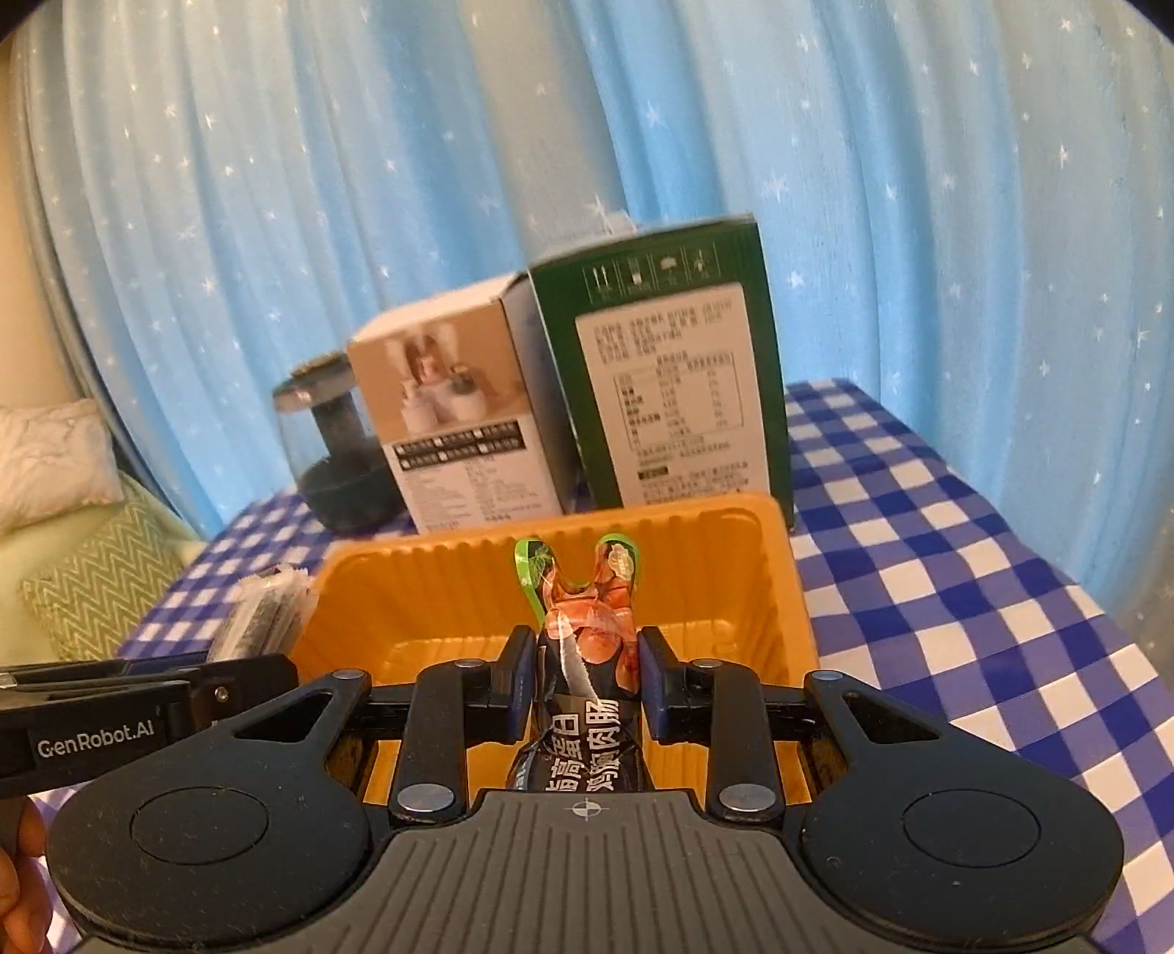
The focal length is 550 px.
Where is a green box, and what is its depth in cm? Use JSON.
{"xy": [658, 323], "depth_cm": 28.2}
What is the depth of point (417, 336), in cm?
37.2
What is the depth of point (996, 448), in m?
0.559
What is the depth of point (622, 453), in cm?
32.1
